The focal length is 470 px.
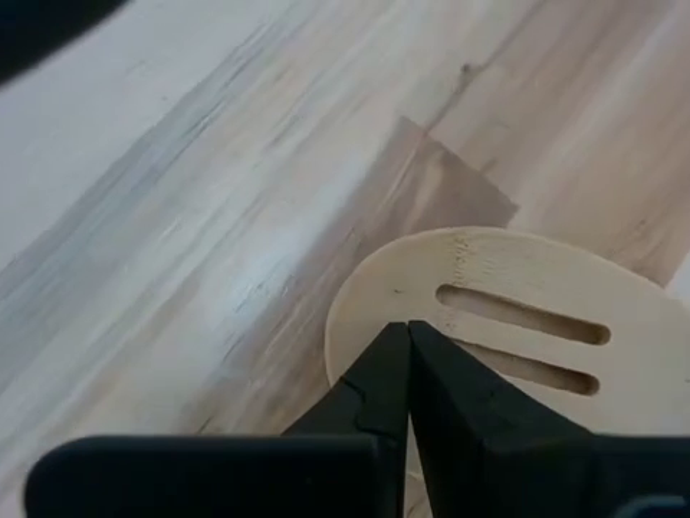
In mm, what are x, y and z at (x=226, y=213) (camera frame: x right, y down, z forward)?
(-26, -10, 105)

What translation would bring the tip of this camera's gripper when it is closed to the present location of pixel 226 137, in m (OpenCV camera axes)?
(-0.042, -0.048, 0.001)

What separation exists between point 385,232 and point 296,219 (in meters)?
0.020

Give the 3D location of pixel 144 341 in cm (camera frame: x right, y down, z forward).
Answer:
(-4.3, 1.8, 10.2)

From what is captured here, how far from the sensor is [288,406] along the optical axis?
99 mm

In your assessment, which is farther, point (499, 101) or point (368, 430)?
point (499, 101)

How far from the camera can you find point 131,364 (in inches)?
3.98

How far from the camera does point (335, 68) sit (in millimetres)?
113

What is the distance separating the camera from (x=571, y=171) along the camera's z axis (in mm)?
108

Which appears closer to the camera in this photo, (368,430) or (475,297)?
(368,430)

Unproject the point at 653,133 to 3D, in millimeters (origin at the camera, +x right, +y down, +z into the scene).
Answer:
(77, -31, 112)

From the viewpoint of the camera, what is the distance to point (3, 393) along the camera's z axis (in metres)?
0.100

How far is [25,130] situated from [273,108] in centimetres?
5.7

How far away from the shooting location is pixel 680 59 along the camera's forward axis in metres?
0.115

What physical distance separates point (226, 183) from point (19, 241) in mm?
47

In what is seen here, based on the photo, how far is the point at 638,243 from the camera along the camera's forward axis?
0.108 metres

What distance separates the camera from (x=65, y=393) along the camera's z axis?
0.100 meters

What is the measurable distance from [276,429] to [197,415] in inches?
0.67

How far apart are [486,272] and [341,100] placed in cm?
5.3

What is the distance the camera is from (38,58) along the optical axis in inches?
4.37

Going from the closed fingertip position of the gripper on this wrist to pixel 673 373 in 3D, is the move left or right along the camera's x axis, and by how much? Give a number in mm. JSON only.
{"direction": "right", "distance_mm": 60}

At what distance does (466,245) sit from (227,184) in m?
0.055

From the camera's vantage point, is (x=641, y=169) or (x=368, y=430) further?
(x=641, y=169)

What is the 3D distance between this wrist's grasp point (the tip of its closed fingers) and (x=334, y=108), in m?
0.058
